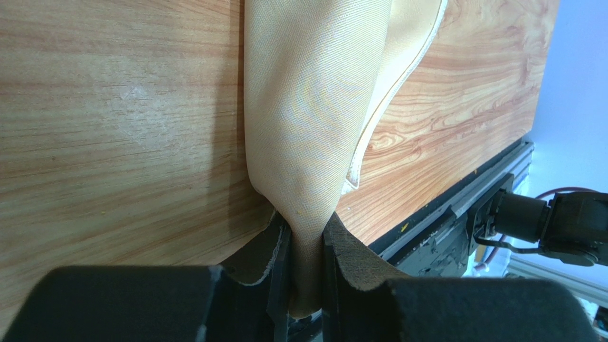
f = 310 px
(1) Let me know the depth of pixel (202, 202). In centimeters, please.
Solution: 12.0 cm
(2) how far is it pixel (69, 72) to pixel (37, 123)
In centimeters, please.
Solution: 1.6 cm
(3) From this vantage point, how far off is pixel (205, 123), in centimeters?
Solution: 11.4 cm
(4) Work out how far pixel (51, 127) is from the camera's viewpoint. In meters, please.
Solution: 0.082 m
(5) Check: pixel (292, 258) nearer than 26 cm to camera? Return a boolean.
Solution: true
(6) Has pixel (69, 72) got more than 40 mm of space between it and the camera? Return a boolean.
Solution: true
